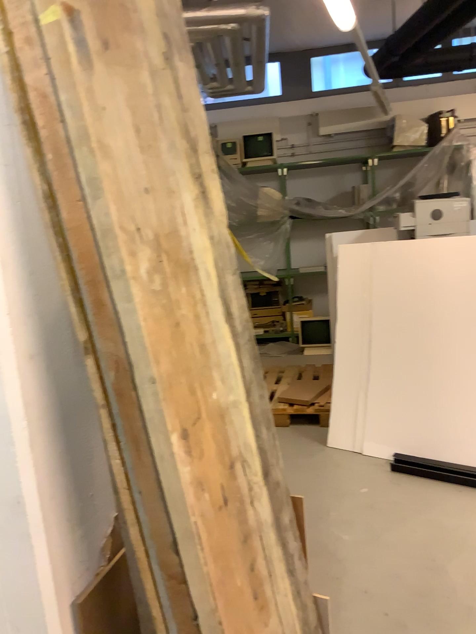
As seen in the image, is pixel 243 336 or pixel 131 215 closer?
pixel 131 215

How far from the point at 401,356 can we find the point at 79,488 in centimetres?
250

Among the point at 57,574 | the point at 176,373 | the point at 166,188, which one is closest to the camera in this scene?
the point at 176,373

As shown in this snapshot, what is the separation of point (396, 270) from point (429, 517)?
1.51 metres

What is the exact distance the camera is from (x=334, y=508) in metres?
2.81

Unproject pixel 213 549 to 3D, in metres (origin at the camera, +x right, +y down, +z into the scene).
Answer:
(-0.05, 0.48, 1.06)

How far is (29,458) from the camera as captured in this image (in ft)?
3.86

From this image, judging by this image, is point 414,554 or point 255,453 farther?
point 414,554

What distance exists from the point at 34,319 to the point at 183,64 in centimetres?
75

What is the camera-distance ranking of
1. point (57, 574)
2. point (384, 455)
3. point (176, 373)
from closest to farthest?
point (176, 373)
point (57, 574)
point (384, 455)

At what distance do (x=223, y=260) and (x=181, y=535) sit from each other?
0.65 metres

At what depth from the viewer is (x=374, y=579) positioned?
224 centimetres

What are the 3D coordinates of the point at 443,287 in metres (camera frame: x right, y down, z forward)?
(1.27, -0.14, 3.23)

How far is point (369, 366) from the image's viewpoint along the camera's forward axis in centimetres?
351

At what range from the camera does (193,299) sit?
115 centimetres

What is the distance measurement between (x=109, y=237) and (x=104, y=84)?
287 mm

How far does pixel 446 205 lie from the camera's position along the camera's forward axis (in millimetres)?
4156

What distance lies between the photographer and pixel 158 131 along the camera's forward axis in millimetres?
1109

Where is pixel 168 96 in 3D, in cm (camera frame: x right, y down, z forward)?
(-16, -51, 125)

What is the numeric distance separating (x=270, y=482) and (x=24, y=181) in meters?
0.95

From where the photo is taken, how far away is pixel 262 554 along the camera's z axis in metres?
1.39

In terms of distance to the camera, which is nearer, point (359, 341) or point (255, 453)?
point (255, 453)

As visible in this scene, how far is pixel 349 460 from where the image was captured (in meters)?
3.36
